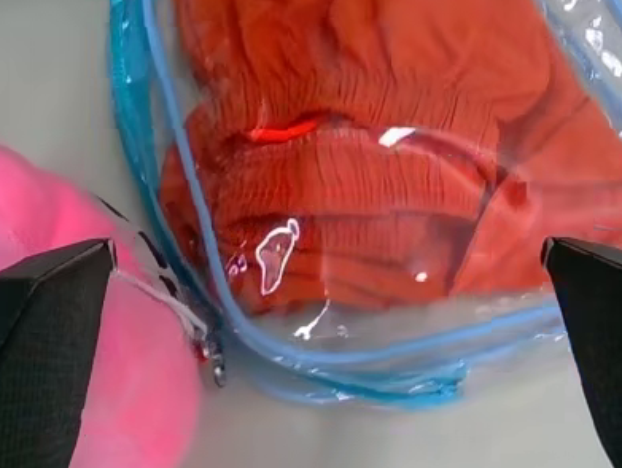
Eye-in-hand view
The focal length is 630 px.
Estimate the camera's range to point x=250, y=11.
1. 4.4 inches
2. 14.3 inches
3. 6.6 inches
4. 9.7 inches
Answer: 4
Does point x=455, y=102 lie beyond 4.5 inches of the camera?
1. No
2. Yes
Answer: 2
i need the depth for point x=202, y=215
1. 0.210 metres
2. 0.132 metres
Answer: 1
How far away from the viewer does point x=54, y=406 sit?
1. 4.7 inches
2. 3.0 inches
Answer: 2
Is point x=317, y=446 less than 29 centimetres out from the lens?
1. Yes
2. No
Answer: 1
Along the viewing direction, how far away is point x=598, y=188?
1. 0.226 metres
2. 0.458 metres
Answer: 1
